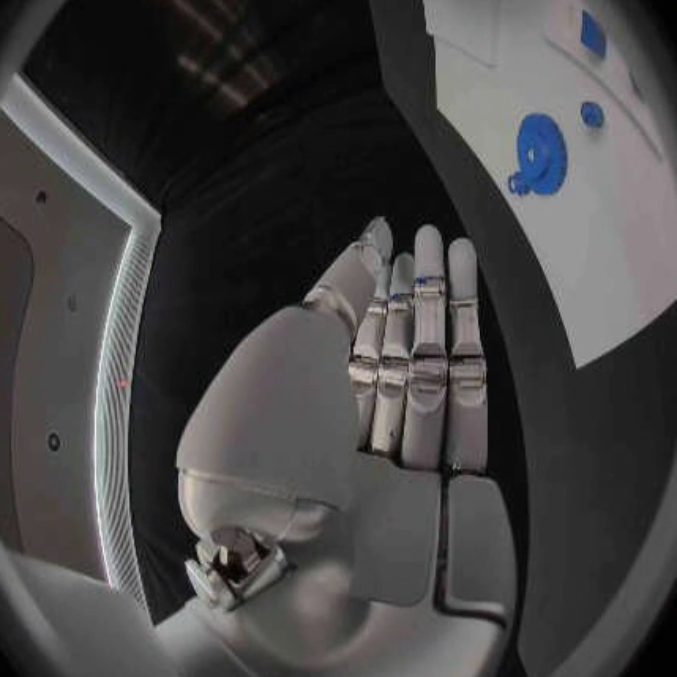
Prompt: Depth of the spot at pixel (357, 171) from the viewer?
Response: 0.856 metres

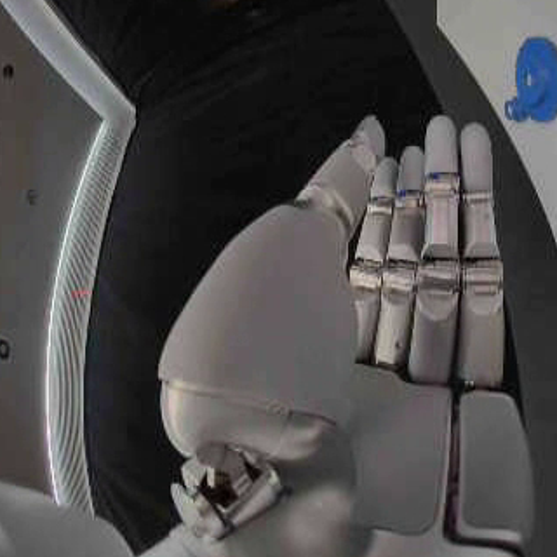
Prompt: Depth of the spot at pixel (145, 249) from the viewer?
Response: 1.084 metres

